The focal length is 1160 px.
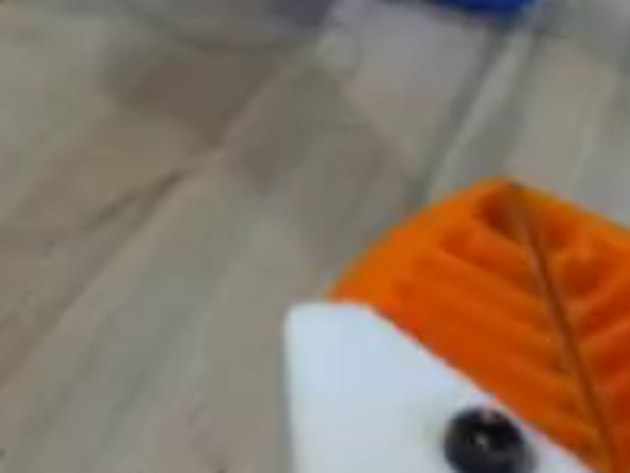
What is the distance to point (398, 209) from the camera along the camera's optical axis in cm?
47.9

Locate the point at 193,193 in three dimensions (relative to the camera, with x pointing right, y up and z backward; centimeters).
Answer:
(-4.9, 1.7, -46.1)

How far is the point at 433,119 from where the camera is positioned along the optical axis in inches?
21.10

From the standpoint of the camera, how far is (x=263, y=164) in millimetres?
485

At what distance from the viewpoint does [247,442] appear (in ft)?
1.208

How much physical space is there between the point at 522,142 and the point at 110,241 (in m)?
0.205

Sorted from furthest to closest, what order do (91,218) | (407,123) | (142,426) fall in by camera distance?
(407,123), (91,218), (142,426)

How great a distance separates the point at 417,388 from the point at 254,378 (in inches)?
10.69

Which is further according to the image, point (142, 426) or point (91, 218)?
point (91, 218)

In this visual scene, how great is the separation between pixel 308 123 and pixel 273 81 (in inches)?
1.34

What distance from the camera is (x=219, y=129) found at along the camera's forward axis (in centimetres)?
49.7

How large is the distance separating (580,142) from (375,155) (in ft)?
0.341

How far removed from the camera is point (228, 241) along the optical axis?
0.442m

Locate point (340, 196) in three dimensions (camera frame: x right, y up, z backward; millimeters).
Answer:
(10, 17, -477)

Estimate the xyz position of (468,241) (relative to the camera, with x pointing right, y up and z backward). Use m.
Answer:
(0.020, 0.000, -0.157)

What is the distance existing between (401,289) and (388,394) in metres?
0.027

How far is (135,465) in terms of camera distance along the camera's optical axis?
0.353m

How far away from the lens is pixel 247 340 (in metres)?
0.403

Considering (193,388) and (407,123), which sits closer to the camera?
(193,388)

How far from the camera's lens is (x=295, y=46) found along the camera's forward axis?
566 millimetres

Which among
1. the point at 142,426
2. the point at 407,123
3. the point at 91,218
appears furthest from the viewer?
the point at 407,123

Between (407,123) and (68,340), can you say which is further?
(407,123)

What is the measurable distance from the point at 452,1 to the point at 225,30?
0.443 ft
